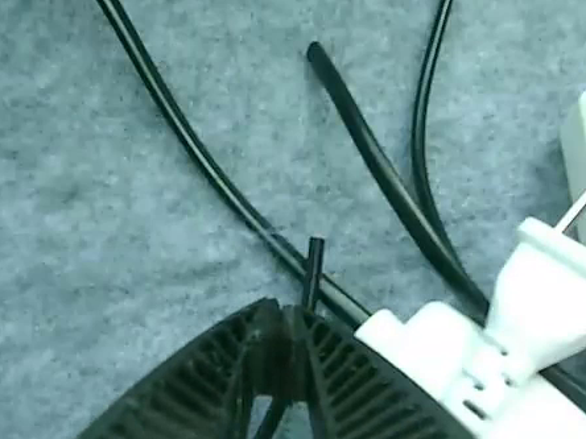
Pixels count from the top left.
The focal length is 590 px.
Q1. Which of the point at (342,404) and the point at (203,85) is at the greater distance from the camera?
A1. the point at (203,85)

Q2. What distance is there between the point at (504,129) and the point at (252,91), in inches?
A2. 2.6 in

Q3. Along the viewing direction, how far away is the point at (195,236), in inches?
A3. 5.8 in

Q4. does the point at (189,273) sit further than 9.4 in away from the lens
Write 1 for yes and 0 for no.
A4. 0

Q5. Calculate the distance from the point at (189,273) to the point at (195,236). In inches, please.
A5. 0.4 in

Q6. Please tell me the depth of the point at (252,91) as seen from the camera. In inches, please.
A6. 6.1 in

